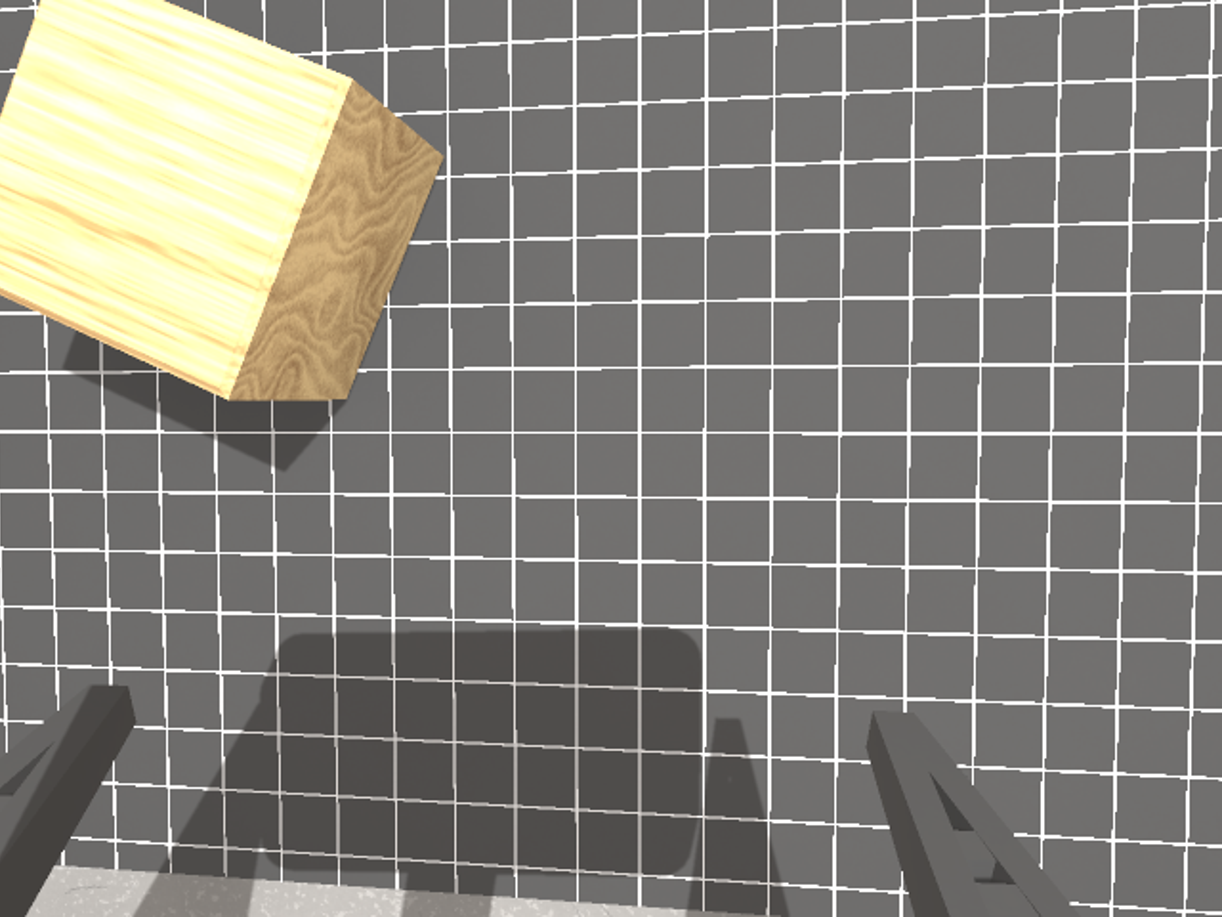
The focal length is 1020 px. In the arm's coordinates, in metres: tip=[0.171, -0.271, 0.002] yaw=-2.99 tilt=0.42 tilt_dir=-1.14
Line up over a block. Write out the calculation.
Block: pixel (195, 199)
Going straight down, the gripper lands at: (599, 577)
Offset right in the image ≈ -0.055 m
Offset up in the image ≈ 0.060 m
Image right, in the arm's axes = (cos(yaw), sin(yaw)) = (cos(-2.99), sin(-2.99)) = (-0.989, -0.151)
Image up, in the arm's axes = (-sin(yaw), cos(yaw)) = (0.151, -0.989)
Move = offset right × image right + offset up × image up = -0.055 × (-0.989, -0.151) + 0.060 × (0.151, -0.989) = (0.063, -0.051) m
Target = tip + move = (0.171, -0.271) + (0.063, -0.051) = (0.234, -0.322) m
Length of the move = √(0.063² + (-0.051)²) = 0.081 m
Lined up already (within 0.02 m)? 0.081 ≥ 0.02, so no
